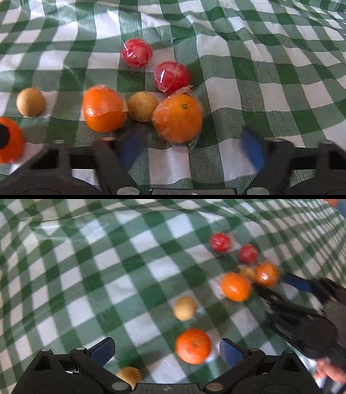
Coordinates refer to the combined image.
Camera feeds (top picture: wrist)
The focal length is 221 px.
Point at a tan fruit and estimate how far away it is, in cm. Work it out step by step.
Pixel: (142, 107)
Edges: (135, 120), (147, 91)
Span in the image = √((147 − 135)² + (120 − 91)²) = 31 px
Actual span ≈ 2.5 cm
Distance = focal length × actual span / span in the image = 221 × 2.5 / 31 = 17.8 cm
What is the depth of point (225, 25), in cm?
27.5
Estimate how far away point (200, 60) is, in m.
0.216
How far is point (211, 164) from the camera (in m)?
0.155
